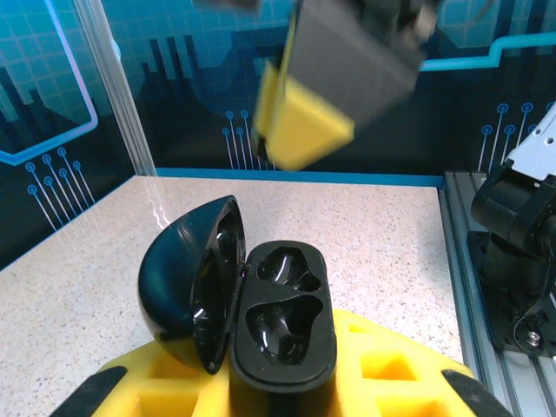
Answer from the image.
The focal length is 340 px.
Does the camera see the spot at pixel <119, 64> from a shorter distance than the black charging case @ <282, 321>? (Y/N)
N.
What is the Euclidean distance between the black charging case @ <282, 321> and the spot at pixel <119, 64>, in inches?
34 in.
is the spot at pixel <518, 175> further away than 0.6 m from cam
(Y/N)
N.
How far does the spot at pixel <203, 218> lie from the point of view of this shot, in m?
0.07 m.
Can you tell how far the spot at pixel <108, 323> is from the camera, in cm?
44 cm.
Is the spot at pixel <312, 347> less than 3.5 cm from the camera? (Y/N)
N.
